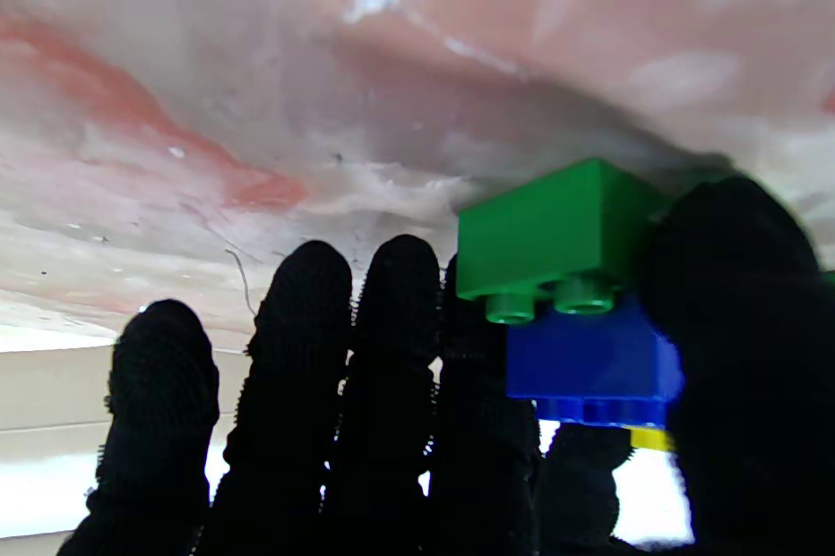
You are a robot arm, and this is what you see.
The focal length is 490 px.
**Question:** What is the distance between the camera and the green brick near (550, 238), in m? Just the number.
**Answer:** 0.08

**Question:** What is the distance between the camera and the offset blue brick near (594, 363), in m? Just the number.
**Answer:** 0.09

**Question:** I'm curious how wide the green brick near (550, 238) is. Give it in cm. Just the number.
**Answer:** 3

